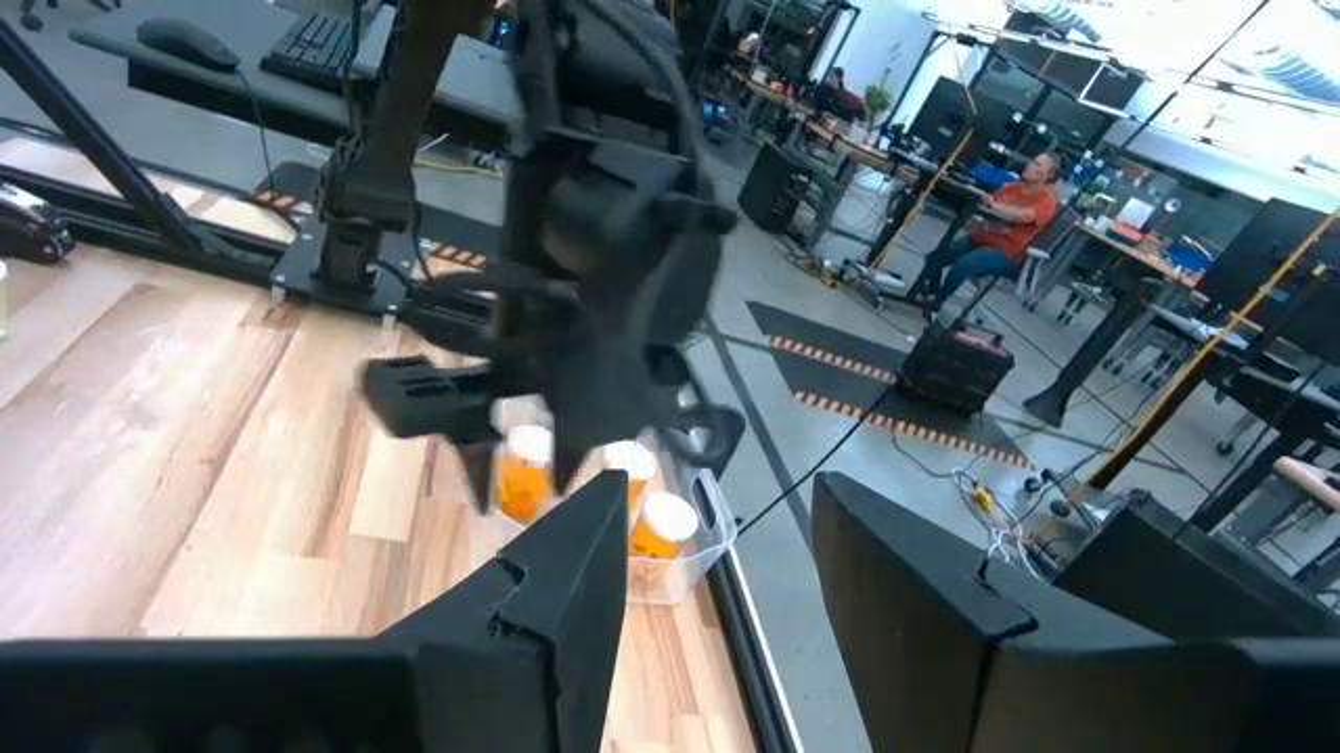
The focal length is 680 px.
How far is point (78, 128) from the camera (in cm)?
57.4
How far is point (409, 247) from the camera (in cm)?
80.6
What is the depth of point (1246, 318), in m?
2.454
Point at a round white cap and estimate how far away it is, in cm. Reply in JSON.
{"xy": [666, 513], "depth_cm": 53.8}
